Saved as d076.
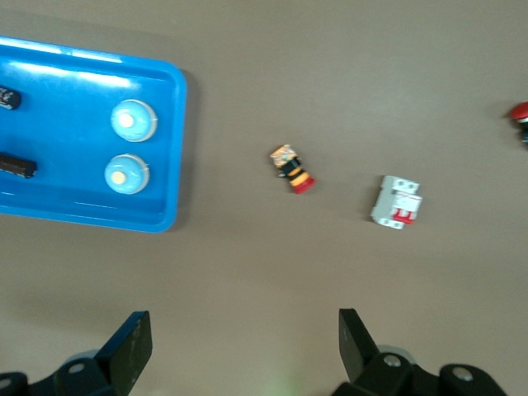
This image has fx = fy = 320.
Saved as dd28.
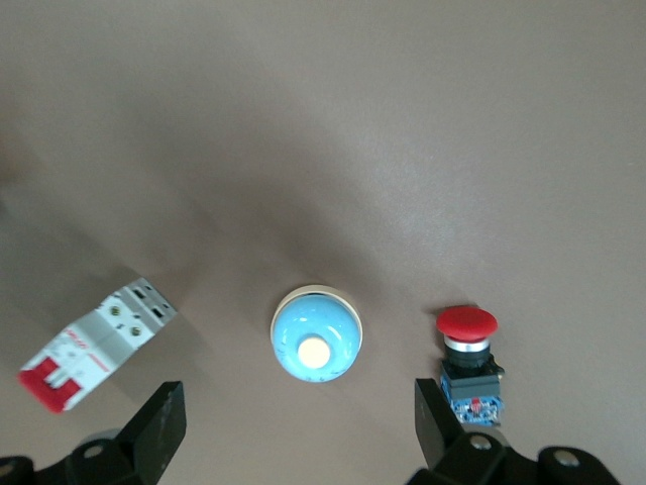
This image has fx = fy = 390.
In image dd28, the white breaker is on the left.
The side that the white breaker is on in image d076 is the right.
